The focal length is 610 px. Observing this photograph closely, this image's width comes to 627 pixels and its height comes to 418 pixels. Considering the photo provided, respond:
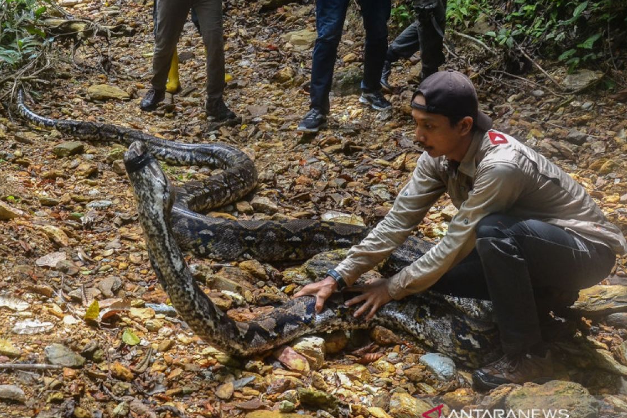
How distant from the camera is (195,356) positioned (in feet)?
13.5

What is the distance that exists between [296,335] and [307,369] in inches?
13.2

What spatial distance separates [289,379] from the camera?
397 cm

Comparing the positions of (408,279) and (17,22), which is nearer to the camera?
(408,279)

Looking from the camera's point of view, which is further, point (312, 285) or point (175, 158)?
point (175, 158)

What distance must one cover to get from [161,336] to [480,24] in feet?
26.3

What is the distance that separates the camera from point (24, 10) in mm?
11486

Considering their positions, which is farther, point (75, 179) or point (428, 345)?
point (75, 179)

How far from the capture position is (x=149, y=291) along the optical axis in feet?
16.3

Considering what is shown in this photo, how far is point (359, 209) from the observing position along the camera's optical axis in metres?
6.78

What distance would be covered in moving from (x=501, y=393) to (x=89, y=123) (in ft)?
23.8

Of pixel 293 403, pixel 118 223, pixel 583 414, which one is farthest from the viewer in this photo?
pixel 118 223

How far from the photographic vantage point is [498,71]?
30.2 feet

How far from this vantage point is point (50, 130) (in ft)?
29.1

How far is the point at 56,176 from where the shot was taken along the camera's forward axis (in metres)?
7.15

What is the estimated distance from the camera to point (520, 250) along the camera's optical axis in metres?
3.67

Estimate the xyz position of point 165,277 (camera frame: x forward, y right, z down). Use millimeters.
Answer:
(3559, -862, 398)

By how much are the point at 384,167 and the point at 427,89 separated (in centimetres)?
411

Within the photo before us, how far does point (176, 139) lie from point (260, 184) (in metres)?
2.10

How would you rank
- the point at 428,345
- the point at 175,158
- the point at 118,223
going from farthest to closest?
the point at 175,158 > the point at 118,223 > the point at 428,345

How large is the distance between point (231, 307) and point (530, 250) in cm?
233

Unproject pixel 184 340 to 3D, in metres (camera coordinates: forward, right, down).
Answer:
(4.26, -0.90, 0.91)

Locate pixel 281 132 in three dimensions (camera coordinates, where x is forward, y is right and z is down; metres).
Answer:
(8.96, -0.46, -1.11)
